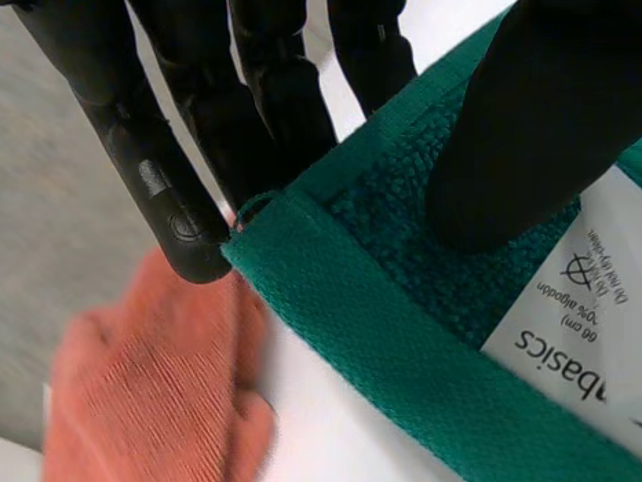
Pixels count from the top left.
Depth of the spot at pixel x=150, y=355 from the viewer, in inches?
Maybe 9.3 inches.
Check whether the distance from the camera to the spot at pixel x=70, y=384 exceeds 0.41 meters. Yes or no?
No
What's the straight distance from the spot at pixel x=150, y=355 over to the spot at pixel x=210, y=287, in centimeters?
Close to 5.0 centimeters.
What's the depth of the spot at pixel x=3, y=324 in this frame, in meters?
Around 0.560 meters.
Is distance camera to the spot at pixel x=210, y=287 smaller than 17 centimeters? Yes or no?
No
